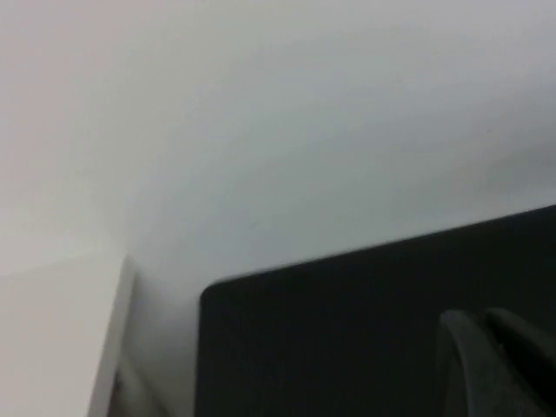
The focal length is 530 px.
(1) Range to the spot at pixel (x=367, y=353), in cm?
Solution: 55.8cm.
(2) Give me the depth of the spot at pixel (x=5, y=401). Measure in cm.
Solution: The depth is 52.3cm.
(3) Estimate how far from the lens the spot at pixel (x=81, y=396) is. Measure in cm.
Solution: Somewhere near 50.8cm.
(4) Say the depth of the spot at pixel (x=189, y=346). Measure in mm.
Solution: 747mm from the camera.
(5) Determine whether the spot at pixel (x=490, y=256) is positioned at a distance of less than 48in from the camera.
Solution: yes
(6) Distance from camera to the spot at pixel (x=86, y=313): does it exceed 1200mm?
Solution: no
